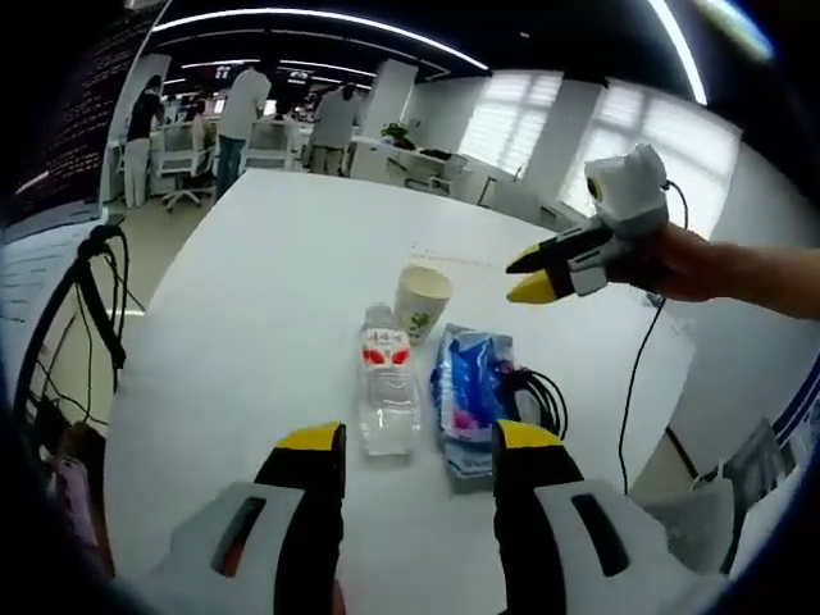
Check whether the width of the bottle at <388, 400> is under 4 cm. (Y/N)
N

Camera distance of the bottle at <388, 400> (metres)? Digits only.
0.238

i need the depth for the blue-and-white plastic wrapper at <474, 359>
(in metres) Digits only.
0.312

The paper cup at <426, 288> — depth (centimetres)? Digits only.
31.4

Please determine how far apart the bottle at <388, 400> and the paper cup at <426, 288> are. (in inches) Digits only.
5.3

